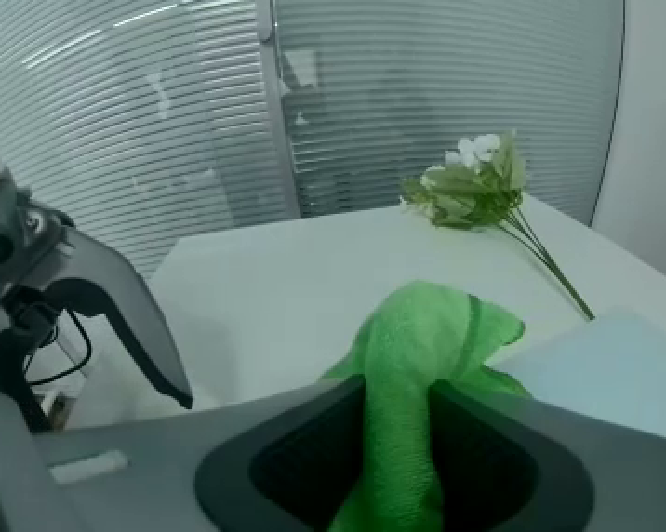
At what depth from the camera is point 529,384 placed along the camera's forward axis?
154 mm

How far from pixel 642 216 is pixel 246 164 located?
128.9 cm

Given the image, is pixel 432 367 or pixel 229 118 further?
pixel 229 118

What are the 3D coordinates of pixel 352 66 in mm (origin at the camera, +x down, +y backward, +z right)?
(-445, -546, 25)

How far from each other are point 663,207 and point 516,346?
1041 mm

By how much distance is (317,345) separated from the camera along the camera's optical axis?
0.758 feet

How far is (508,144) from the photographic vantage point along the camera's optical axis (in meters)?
0.278

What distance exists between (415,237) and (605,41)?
0.972 m

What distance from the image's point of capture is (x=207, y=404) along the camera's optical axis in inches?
7.85

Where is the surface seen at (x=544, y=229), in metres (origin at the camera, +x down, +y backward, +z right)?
(-0.047, -0.309, 0.282)

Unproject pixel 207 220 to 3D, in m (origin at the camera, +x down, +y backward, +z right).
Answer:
(-0.113, -0.726, -0.328)

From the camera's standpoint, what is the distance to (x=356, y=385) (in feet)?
0.327

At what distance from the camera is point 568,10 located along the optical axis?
421 millimetres

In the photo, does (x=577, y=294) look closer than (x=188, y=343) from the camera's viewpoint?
Yes

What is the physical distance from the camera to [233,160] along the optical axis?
0.649 meters

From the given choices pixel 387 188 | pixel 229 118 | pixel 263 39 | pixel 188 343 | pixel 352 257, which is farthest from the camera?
pixel 387 188

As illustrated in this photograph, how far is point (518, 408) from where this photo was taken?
67 mm

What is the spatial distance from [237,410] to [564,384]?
20.0 cm

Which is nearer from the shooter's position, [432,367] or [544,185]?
[432,367]

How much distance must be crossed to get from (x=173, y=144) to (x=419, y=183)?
588 millimetres

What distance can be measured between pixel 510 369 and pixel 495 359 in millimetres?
13

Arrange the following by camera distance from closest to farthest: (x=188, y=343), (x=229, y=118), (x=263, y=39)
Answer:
(x=188, y=343) < (x=263, y=39) < (x=229, y=118)

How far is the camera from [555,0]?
41.4 cm
